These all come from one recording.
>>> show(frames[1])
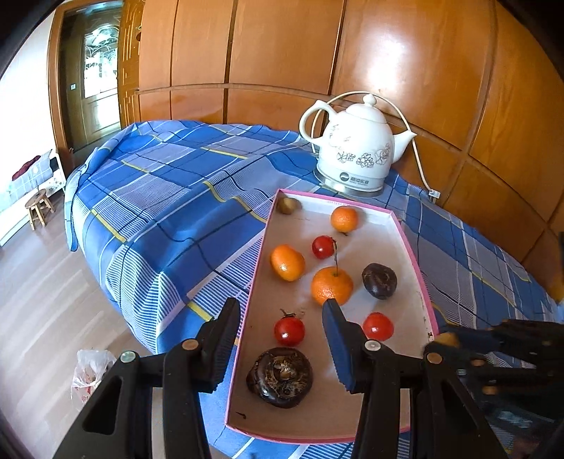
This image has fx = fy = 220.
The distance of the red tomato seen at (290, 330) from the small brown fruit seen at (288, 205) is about 18.9 cm.
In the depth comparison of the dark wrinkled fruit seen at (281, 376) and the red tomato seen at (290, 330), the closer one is the dark wrinkled fruit.
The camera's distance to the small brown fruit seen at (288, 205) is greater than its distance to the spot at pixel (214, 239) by 5.9 cm.
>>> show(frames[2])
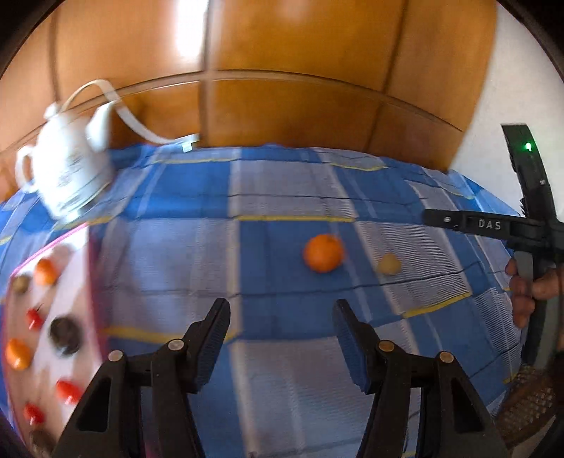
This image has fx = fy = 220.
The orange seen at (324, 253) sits 22.3 cm from the camera.
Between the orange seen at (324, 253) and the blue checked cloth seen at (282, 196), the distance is 13.1 cm.
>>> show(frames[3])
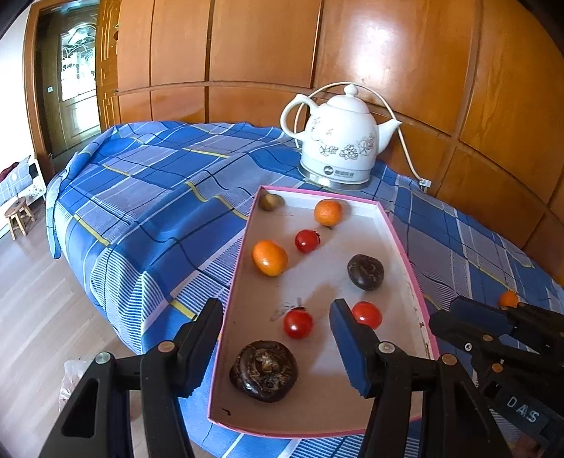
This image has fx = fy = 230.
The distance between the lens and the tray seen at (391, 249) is 27.2 cm.
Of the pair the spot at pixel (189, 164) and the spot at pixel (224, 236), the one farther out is the spot at pixel (189, 164).
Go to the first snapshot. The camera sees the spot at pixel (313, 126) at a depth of 54.1 cm.
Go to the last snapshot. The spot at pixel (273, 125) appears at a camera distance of 64.4 cm.
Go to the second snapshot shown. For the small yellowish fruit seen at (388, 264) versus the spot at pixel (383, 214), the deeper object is the spot at pixel (383, 214).
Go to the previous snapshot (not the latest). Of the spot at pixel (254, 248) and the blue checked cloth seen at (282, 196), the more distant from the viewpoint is the blue checked cloth seen at (282, 196).
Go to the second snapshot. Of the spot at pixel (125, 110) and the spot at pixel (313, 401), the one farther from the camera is the spot at pixel (125, 110).
